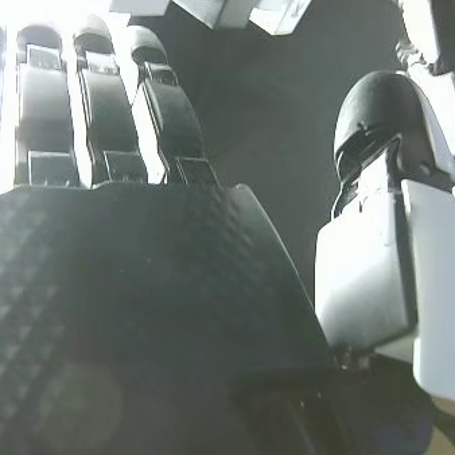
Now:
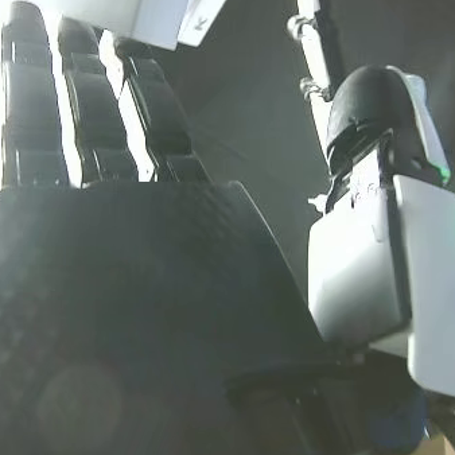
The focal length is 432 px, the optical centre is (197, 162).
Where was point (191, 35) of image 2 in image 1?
[286, 24]
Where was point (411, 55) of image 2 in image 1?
out of view
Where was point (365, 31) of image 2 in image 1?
out of view
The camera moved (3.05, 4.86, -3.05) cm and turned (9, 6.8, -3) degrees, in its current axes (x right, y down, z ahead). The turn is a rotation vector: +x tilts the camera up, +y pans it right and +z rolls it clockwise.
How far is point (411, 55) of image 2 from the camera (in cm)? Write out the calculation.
Same point in image 1: out of view, so can't triangulate
Depth by eye ≈ 86.4 cm
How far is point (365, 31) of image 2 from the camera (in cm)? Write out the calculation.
Same point in image 1: out of view, so can't triangulate
Depth by eye ≈ 86.0 cm
